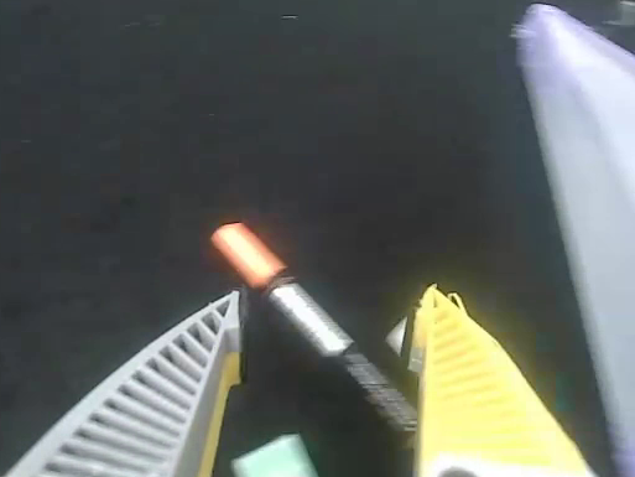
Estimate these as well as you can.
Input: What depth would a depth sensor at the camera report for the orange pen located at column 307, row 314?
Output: about 7.8 inches
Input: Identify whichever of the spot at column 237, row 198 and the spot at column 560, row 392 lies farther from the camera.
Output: the spot at column 237, row 198
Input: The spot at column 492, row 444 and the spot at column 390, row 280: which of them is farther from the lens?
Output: the spot at column 390, row 280
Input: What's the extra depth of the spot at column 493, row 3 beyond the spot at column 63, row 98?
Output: about 3.0 inches
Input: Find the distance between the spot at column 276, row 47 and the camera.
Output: about 11.1 inches
